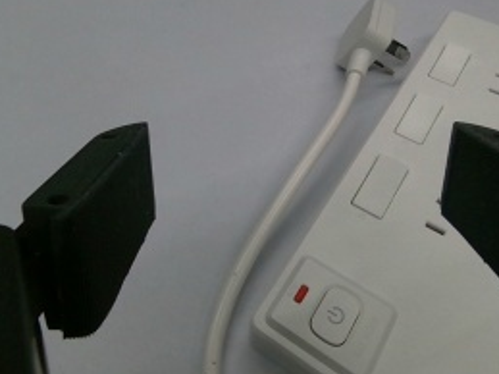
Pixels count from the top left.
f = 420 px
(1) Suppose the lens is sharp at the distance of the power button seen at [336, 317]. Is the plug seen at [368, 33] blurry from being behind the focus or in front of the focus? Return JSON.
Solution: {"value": "behind the focus"}
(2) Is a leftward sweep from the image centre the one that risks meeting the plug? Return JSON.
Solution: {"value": "no"}
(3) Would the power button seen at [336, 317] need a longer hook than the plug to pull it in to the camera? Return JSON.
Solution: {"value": "no"}
